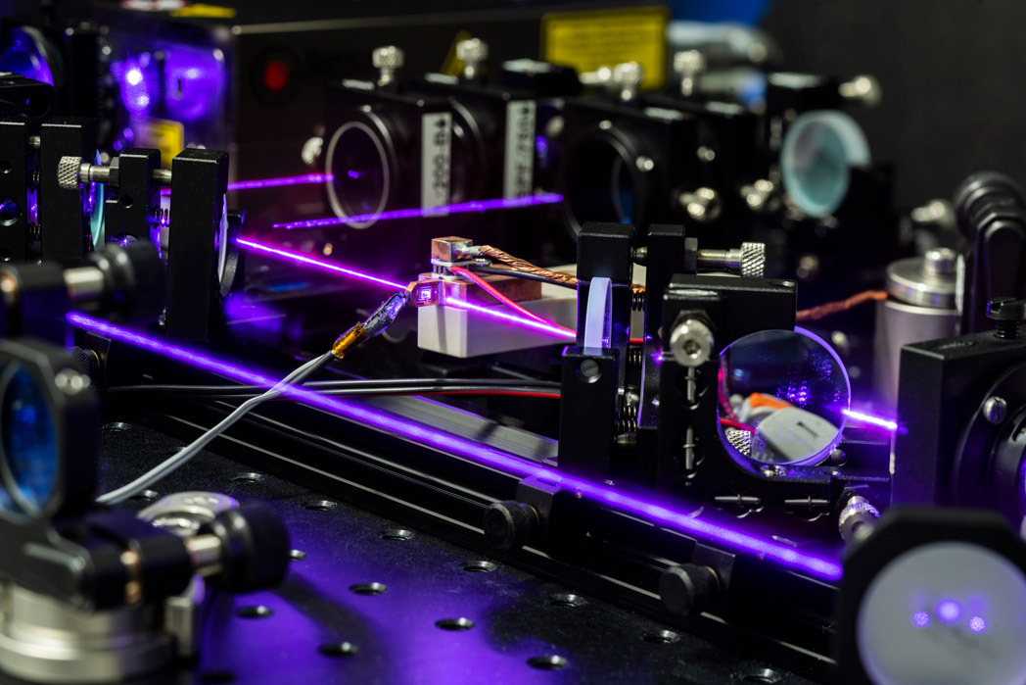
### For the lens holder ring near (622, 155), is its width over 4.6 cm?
no

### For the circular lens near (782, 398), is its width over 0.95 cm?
yes

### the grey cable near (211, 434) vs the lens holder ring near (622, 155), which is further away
the lens holder ring

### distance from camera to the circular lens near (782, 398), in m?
about 0.376 m

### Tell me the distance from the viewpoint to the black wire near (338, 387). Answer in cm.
about 42.1 cm

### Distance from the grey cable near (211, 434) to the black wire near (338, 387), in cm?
about 3.9 cm

